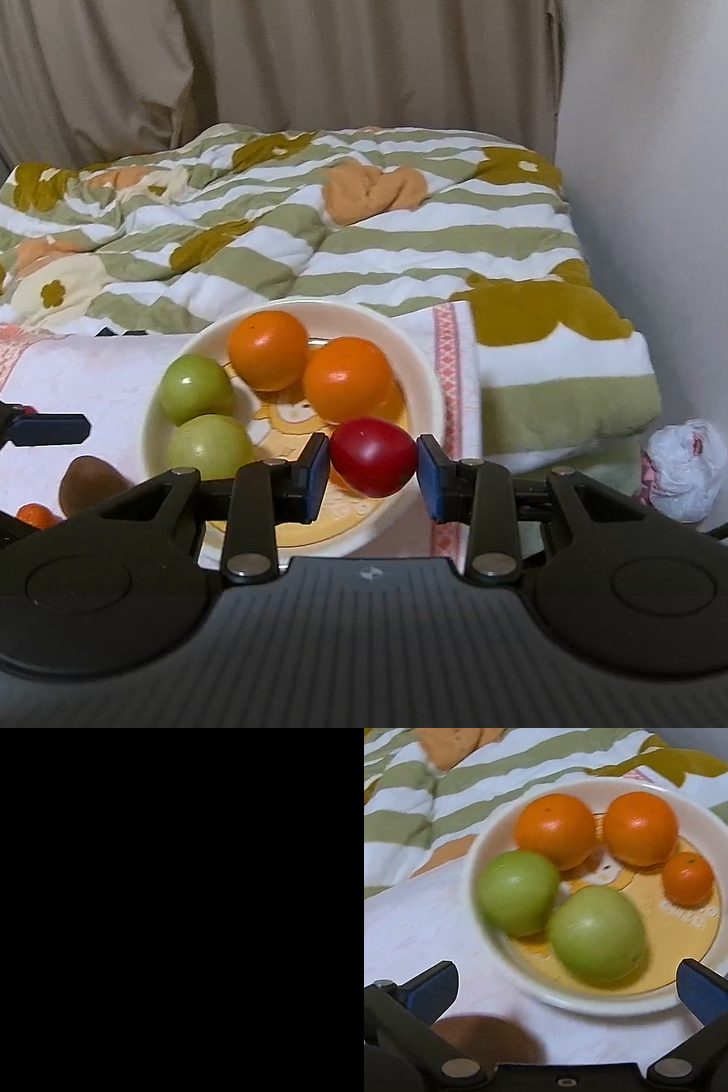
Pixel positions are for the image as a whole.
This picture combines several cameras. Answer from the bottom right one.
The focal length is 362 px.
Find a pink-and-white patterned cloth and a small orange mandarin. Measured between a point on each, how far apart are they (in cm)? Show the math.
Pink-and-white patterned cloth: pixel (384, 932), depth ≈ 24.6 cm
Small orange mandarin: pixel (688, 877), depth ≈ 22.9 cm
Difference across the image ≈ 22.1 cm
Depth difference = 24.6 - 22.9 = 1.7 cm
Distance = √(difference across the image² + depth difference²) = √(22.1² + 1.7²) = 22.2 cm
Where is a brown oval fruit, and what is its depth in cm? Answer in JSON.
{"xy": [491, 1039], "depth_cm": 16.7}
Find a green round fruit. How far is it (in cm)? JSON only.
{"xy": [596, 934], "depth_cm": 18.6}
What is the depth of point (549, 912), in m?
0.216
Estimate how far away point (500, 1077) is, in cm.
6.0
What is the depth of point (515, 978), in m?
0.187
